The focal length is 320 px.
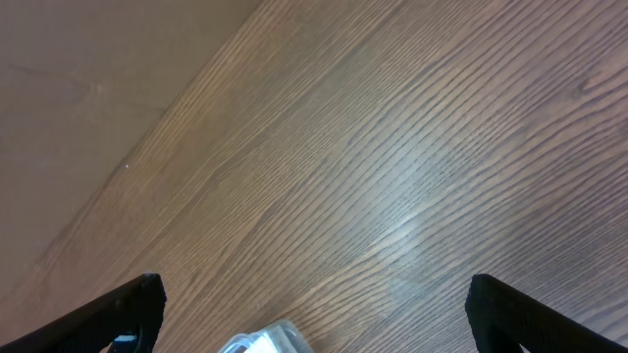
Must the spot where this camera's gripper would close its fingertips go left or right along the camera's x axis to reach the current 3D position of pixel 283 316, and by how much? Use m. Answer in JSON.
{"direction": "left", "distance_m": 0.036}

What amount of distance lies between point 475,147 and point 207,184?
1.204 feet

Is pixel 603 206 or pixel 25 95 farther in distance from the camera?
pixel 25 95

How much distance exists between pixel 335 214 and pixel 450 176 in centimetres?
14.1

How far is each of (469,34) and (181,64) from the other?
393mm

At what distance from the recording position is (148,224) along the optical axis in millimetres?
529

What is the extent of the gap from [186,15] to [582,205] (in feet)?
1.646

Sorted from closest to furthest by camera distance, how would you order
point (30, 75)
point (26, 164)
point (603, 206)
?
point (603, 206)
point (30, 75)
point (26, 164)

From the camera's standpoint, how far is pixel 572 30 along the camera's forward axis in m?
0.313

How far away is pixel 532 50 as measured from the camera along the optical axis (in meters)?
0.325

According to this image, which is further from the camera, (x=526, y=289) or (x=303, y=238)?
(x=303, y=238)

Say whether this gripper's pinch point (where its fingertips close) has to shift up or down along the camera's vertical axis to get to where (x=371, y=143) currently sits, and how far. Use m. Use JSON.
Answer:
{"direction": "up", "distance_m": 0.073}

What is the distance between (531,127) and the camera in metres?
0.320

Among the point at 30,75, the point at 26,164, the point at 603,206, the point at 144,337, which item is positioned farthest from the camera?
the point at 26,164

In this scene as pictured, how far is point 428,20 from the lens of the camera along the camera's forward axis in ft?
1.216

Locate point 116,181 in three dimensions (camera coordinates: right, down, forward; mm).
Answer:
(-353, 12, 572)

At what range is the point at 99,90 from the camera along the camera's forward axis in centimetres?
43.0

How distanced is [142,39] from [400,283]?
0.440m

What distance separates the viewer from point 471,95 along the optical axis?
1.133ft

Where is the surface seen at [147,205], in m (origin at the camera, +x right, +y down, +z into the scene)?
(-0.276, 0.051, 0.534)

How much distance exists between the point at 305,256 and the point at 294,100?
0.208m

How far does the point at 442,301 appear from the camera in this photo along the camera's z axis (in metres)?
0.340

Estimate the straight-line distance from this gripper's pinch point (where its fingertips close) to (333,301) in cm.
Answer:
31.9

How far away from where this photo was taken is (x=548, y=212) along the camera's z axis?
1.012 ft

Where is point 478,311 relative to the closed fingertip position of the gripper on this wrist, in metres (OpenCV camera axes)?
(0.047, 0.003, -0.007)

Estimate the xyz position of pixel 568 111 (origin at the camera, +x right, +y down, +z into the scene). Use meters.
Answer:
(0.252, -0.063, 0.309)
